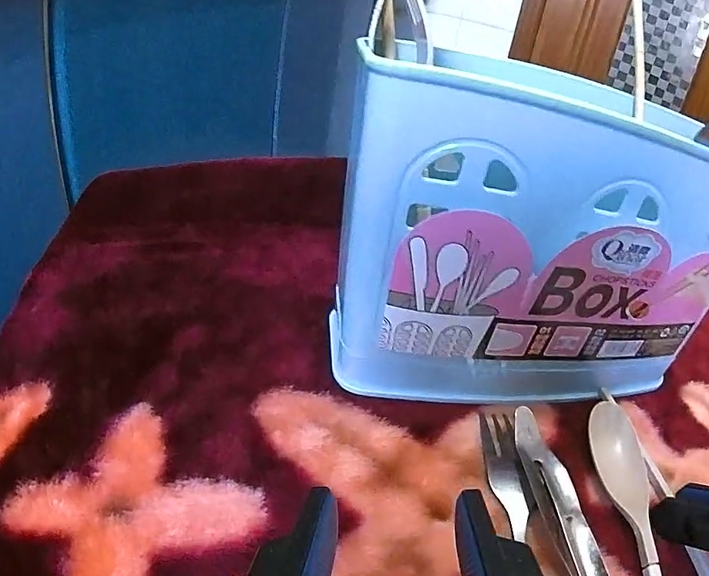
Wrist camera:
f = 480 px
Work out how far the spot at (119, 541) is from the camera's viewpoint. In meters, please.
=> 0.131m.
Say the depth of the spot at (350, 184). In meters, please.
=> 0.170m.
Is it the case that the spot at (102, 277) lies farther from the camera than the spot at (108, 347)?
=> Yes.
